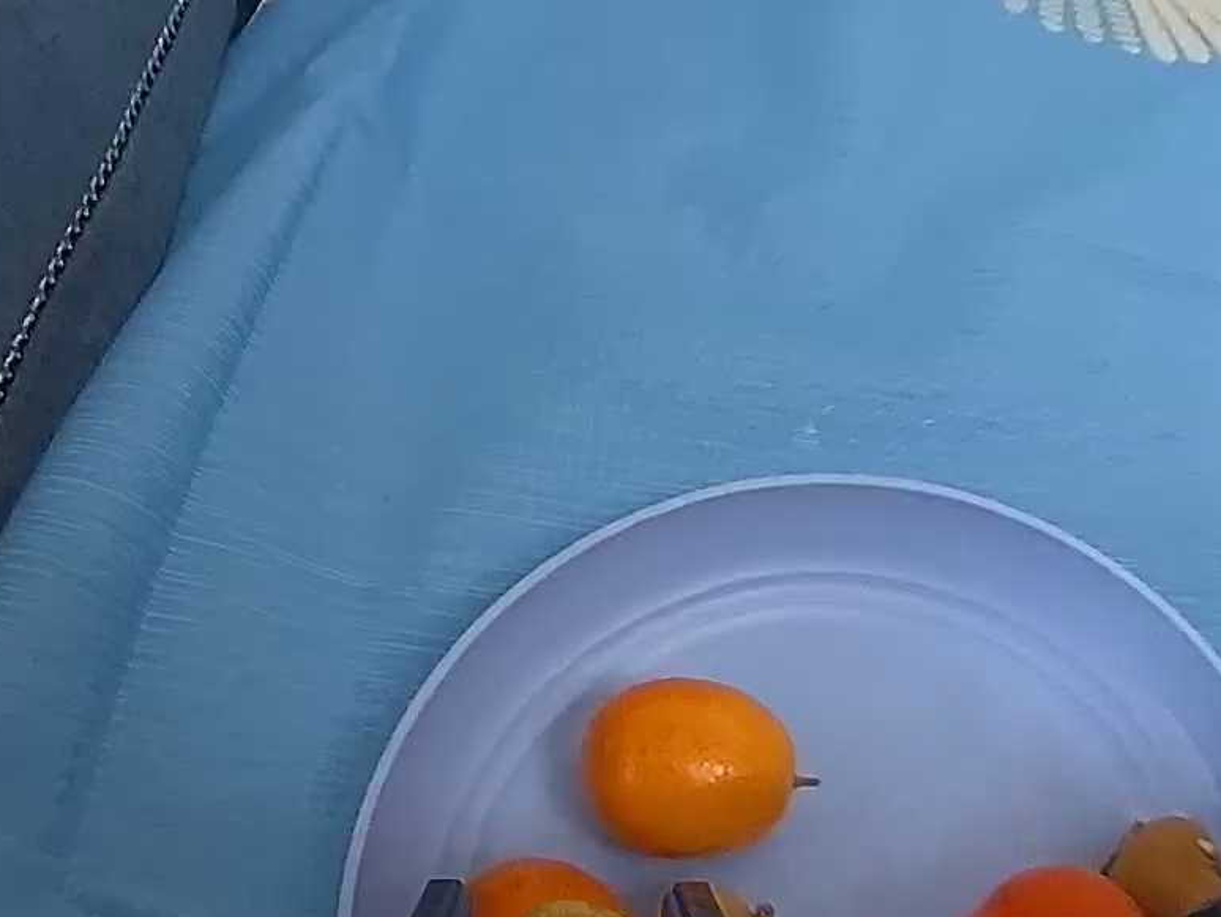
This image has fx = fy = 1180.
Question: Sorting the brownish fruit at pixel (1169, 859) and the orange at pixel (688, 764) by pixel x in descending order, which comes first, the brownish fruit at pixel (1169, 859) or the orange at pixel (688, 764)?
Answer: the brownish fruit

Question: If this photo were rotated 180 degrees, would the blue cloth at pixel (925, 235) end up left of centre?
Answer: yes

